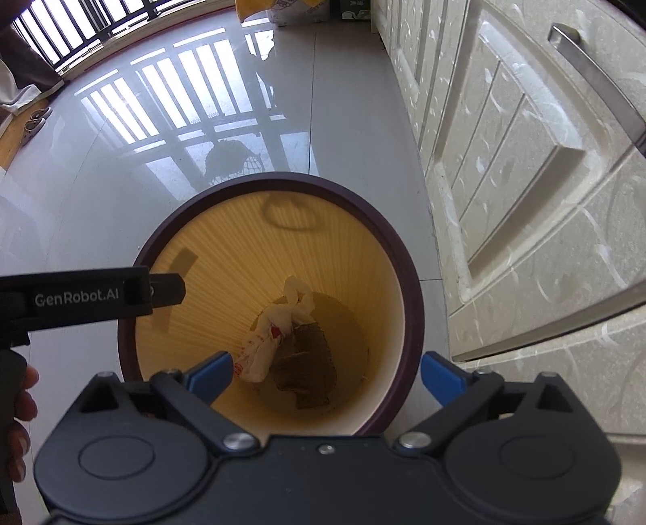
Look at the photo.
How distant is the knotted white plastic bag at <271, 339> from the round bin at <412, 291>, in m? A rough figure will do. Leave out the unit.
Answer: 0.27
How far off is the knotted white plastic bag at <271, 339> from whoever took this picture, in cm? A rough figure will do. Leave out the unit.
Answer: 42
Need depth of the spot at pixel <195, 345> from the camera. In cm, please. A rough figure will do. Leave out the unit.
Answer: 31
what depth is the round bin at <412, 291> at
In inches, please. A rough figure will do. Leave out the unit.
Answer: 8
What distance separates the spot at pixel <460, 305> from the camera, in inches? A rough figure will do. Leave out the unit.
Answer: 13
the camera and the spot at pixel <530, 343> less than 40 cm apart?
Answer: Yes.
